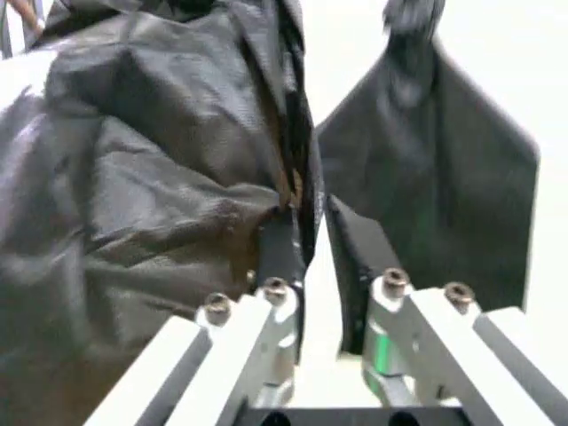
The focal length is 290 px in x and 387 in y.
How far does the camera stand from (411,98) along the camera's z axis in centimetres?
38.5

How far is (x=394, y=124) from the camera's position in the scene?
0.397 meters

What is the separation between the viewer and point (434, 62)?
370 millimetres

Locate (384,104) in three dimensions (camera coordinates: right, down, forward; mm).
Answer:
(147, -118, 399)

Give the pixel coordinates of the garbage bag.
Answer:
[142, 169]

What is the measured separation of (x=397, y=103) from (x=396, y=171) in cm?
7.0

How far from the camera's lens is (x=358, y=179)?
0.422m

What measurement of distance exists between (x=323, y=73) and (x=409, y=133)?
14.7 centimetres

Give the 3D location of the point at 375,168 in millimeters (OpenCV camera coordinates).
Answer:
(140, -53, 415)

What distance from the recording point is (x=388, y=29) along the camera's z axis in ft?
1.284

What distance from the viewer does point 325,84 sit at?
44.8 cm

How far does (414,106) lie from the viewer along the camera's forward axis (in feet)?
1.266

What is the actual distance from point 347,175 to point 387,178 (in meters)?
0.056

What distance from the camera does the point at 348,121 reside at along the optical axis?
415 millimetres

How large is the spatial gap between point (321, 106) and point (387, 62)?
4.15 inches
